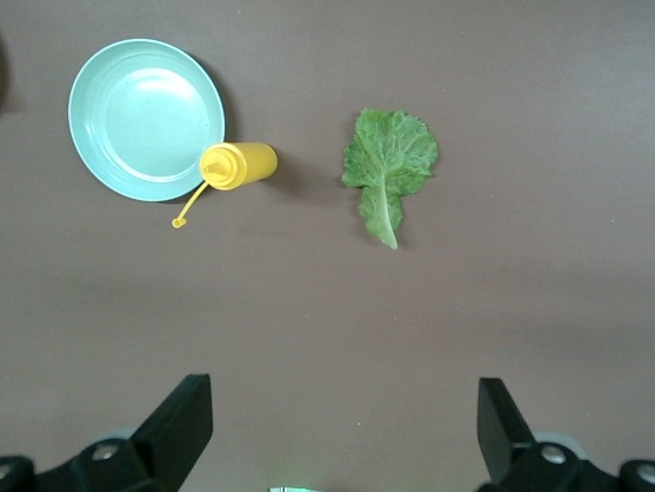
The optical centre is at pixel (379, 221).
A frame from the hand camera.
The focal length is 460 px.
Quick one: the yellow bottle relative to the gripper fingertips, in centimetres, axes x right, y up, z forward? [-13.6, 11.4, 28.0]
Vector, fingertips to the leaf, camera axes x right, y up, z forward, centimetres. [2.8, 14.7, 40.9]
